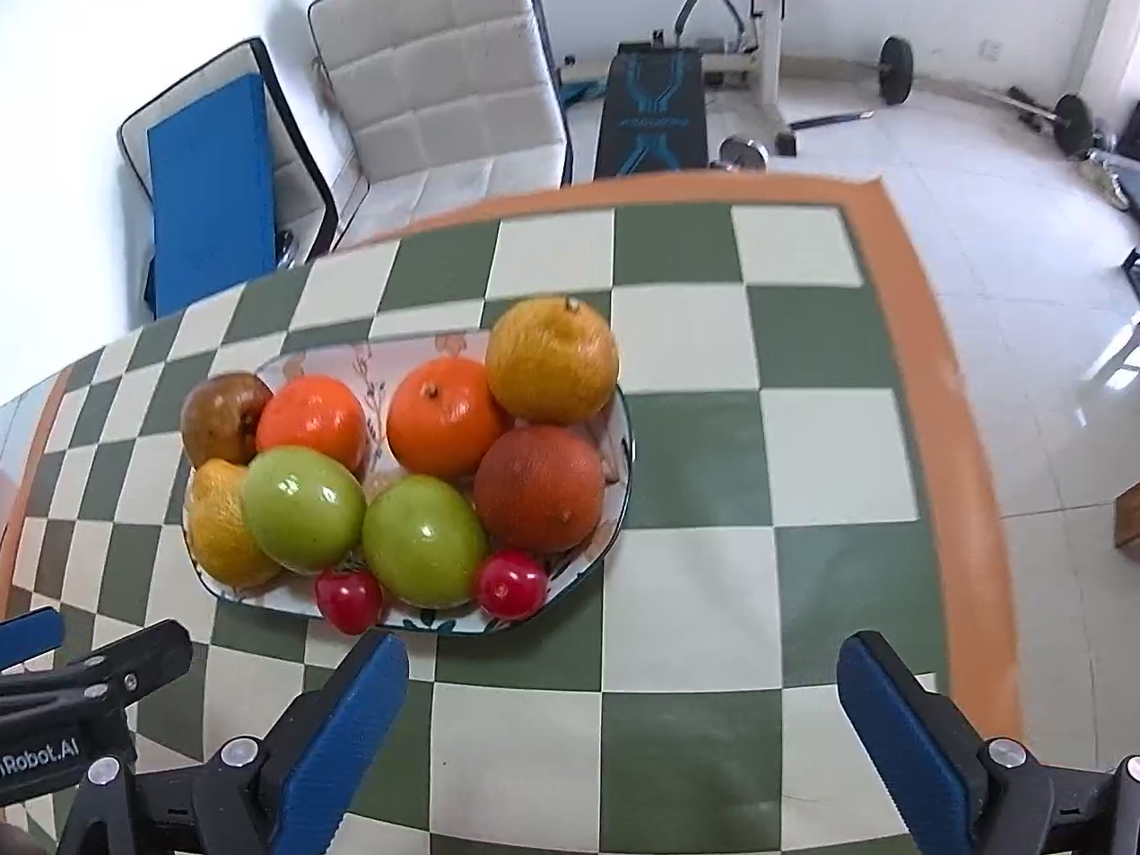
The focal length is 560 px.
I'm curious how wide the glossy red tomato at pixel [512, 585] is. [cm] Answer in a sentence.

From the image, the width of the glossy red tomato at pixel [512, 585] is estimated at 2.8 cm.

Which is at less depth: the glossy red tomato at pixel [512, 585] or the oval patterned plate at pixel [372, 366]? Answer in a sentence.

Comparing how far the glossy red tomato at pixel [512, 585] and the oval patterned plate at pixel [372, 366] are from the camera, the nearer is the glossy red tomato.

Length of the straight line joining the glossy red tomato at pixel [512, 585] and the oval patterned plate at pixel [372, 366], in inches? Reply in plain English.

Straight-line distance, the glossy red tomato at pixel [512, 585] to the oval patterned plate at pixel [372, 366]: 6.8 in.

